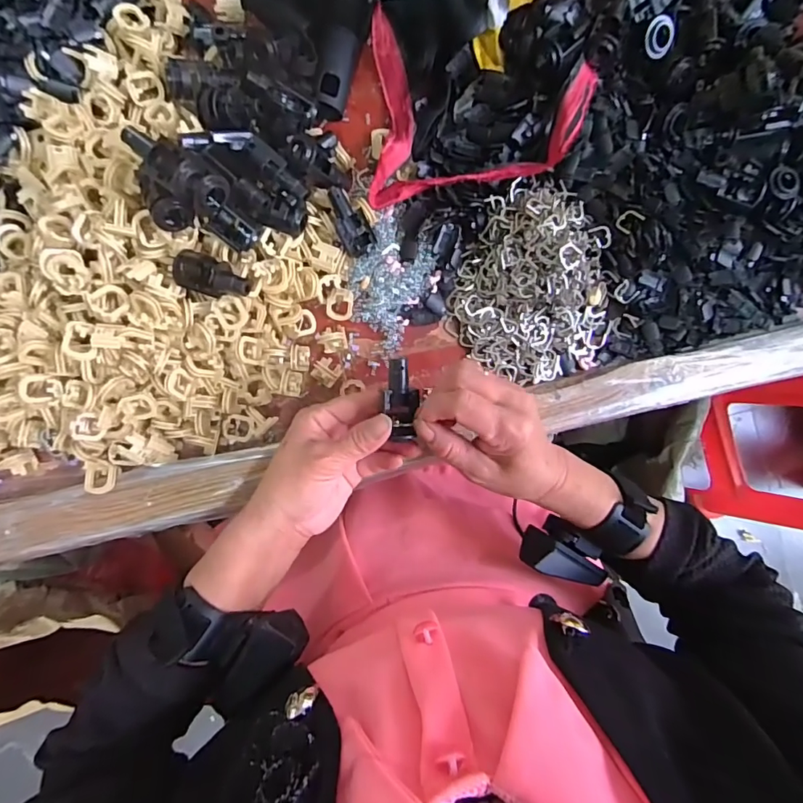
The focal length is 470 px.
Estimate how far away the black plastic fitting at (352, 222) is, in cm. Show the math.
Endpoints: (333, 186), (365, 254)
True size ≈ 6.1 cm
Size in the image = √((365 − 333)² + (254 − 186)²) = 75 px
Distance from the camera = focal length × true size ÷ size in the image = 470 × 6.1 ÷ 75 = 38.2 cm
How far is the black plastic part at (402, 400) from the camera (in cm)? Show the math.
Endpoints: (401, 357), (401, 442)
True size ≈ 5.6 cm
Size in the image = 442 − 357 = 85 px
Distance from the camera = focal length × true size ÷ size in the image = 470 × 5.6 ÷ 85 = 31.0 cm
